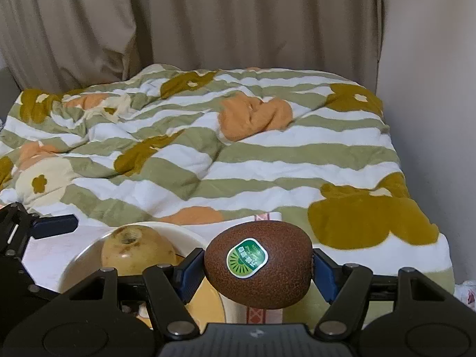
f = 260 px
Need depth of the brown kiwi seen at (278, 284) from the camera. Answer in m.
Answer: Roughly 0.109 m.
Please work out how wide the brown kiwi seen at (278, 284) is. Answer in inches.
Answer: Around 2.0 in, I'd say.
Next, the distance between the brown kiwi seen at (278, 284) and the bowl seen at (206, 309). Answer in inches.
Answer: Roughly 5.1 in.
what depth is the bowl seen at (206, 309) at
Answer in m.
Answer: I'd say 0.209 m.
